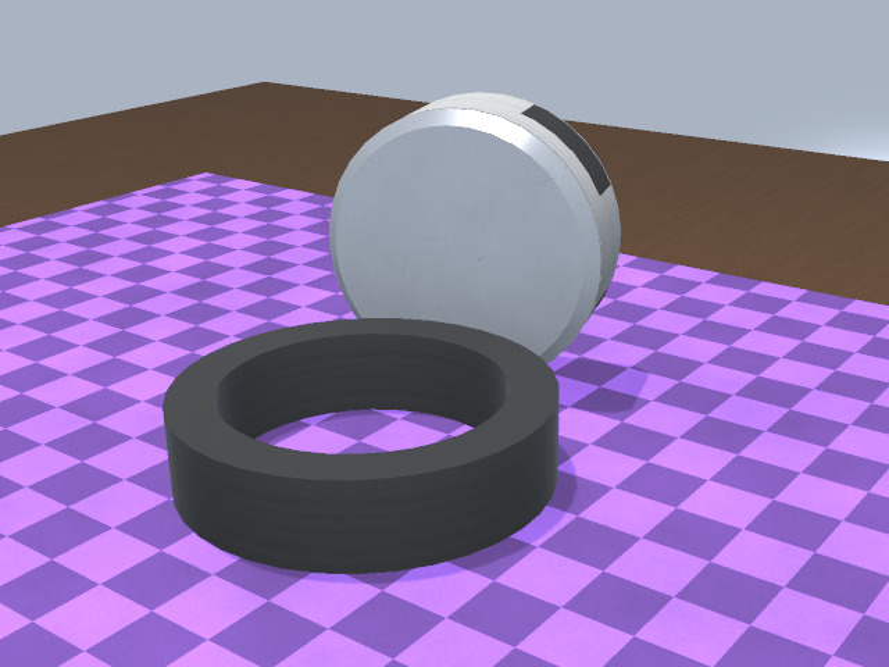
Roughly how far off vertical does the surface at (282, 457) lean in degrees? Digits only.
90
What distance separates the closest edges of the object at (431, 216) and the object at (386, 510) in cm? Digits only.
0.7
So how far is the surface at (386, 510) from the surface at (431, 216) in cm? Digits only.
11.2
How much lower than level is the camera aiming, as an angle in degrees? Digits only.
21
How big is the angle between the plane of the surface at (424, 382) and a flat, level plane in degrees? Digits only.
90
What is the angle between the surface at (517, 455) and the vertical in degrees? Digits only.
0
